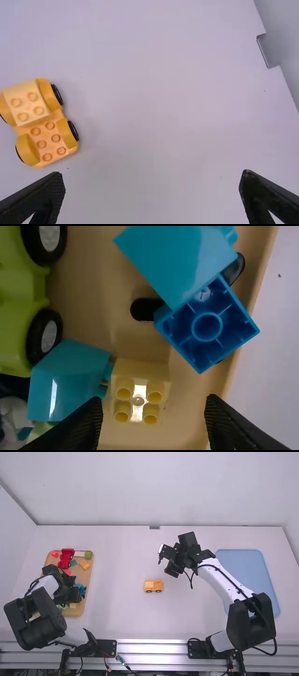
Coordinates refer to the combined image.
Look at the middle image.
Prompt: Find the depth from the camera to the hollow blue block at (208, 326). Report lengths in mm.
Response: 81

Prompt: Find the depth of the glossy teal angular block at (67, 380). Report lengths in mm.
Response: 87

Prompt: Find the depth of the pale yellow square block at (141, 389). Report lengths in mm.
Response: 97

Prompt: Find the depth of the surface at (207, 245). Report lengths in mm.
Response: 63

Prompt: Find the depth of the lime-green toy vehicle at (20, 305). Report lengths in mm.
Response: 80

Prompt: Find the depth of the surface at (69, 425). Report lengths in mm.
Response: 63

